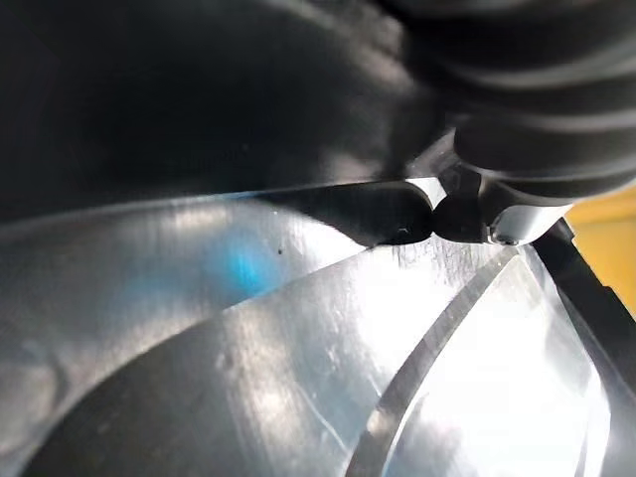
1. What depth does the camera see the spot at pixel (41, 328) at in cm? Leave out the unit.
4.3
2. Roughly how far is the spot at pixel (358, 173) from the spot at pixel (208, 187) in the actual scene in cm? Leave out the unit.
4.5
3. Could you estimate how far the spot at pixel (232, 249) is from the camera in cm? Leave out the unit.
7.0
